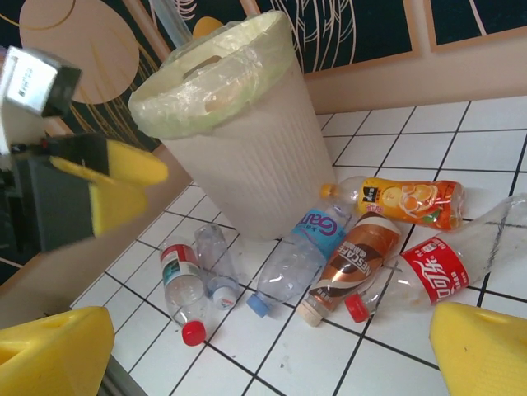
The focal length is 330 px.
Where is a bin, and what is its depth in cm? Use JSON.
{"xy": [226, 103], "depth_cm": 39.7}
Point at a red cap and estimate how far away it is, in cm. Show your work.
Pixel: (193, 332)
Opposite edges: (193, 321), (193, 346)
Size in pixels = 346 - 321 = 25 px
Physical size ≈ 3.3 cm
Depth = focal length * physical size / size in pixels = 330 * 3.3 / 25 = 43.6 cm
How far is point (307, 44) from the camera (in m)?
0.730
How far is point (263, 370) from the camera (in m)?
0.401
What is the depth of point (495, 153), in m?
0.487
